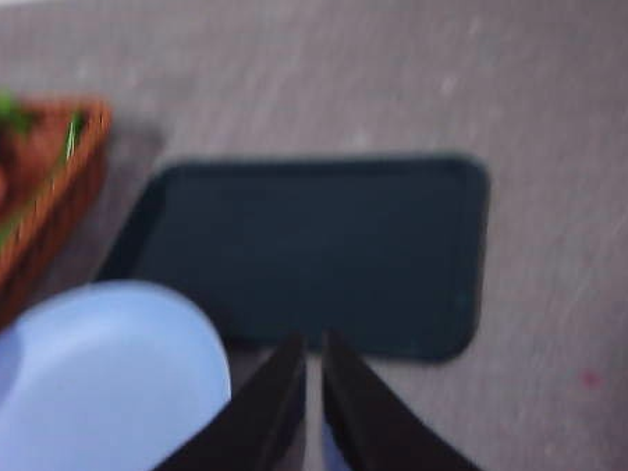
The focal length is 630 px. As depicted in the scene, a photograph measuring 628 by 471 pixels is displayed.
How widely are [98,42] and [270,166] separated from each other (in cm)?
36.3

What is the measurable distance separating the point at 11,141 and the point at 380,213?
0.350 metres

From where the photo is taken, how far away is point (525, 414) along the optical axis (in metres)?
0.327

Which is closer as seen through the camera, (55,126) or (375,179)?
(375,179)

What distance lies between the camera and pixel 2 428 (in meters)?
0.401

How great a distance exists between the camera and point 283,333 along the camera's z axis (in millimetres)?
391

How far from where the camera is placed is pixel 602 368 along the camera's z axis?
1.088 feet

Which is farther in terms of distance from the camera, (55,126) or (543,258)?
(55,126)

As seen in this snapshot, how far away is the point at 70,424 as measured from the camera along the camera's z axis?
391 mm

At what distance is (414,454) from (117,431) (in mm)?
339

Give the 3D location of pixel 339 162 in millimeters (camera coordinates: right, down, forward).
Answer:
(19, -56, 475)

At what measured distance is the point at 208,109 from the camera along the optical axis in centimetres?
57.6

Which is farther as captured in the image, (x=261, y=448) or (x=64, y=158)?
(x=64, y=158)

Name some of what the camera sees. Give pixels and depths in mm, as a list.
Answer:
- plate (64, 402): 403 mm

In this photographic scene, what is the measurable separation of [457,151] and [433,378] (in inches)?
7.13

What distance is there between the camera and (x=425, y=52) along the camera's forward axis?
0.548m

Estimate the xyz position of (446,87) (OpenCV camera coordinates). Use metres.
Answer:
(0.108, -0.122, 0.509)

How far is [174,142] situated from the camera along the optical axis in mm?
554
